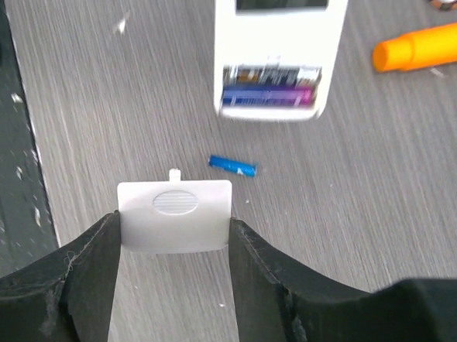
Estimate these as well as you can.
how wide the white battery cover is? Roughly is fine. 5 centimetres
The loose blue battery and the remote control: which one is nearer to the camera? the remote control
